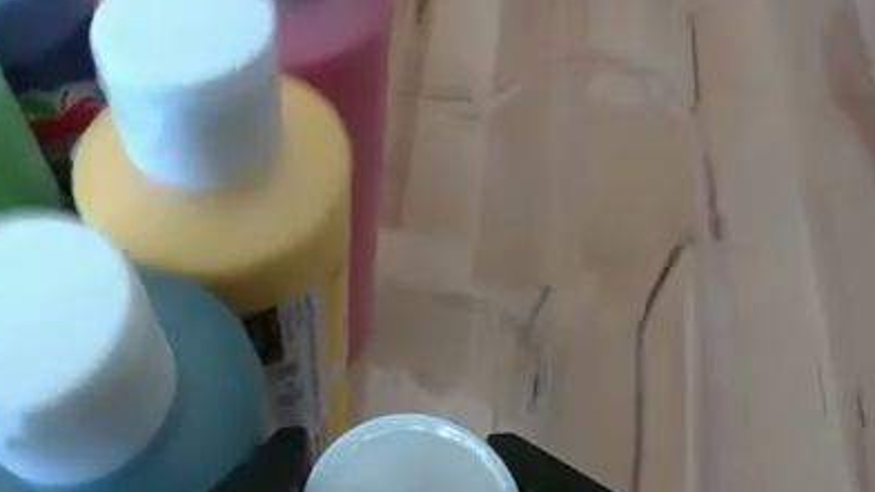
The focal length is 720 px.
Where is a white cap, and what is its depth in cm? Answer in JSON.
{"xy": [183, 30], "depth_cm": 10.2}
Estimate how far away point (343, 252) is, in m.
0.14
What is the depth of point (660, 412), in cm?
25.3
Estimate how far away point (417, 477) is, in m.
0.09
